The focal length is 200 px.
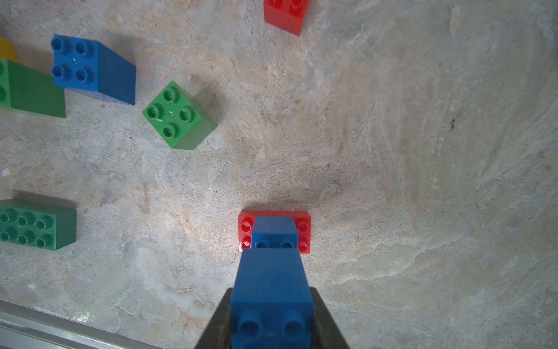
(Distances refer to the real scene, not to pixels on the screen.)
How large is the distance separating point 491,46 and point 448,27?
0.040 meters

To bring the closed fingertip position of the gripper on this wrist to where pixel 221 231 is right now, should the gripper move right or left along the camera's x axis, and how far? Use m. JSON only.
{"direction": "left", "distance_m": 0.049}

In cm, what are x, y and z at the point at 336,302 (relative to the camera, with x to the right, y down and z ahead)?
(6.6, 11.4, 19.8)

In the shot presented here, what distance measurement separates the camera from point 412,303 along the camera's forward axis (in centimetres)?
19.7

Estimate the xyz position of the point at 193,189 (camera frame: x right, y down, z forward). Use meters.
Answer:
(-0.074, 0.006, 0.186)

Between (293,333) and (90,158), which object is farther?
(90,158)

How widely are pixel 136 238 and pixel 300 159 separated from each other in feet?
0.575

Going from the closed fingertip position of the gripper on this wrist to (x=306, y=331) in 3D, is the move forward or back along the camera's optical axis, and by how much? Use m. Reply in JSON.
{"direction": "back", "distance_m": 0.025}

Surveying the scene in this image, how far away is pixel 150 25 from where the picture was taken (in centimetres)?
16.9

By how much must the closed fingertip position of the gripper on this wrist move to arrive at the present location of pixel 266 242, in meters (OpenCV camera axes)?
(-0.004, -0.013, 0.036)

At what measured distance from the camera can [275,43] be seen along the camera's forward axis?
0.553 feet

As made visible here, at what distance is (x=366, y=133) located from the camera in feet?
0.580

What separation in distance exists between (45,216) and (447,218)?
14.50 inches

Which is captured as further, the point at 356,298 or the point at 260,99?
the point at 356,298

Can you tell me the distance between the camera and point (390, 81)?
0.561 feet

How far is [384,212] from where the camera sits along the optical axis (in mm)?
186

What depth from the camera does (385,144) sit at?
7.00 inches

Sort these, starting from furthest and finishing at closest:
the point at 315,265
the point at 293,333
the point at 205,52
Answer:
the point at 315,265 → the point at 205,52 → the point at 293,333

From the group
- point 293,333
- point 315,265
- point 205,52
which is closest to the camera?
point 293,333

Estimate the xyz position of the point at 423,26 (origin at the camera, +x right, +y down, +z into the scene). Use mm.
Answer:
(128, -122, 165)

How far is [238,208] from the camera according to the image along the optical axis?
0.616 feet

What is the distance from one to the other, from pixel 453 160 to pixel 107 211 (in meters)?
0.329

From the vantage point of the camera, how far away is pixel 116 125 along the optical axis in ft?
0.591

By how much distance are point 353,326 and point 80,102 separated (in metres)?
0.331

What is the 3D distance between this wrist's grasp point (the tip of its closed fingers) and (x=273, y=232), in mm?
43

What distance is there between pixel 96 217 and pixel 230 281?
0.473ft
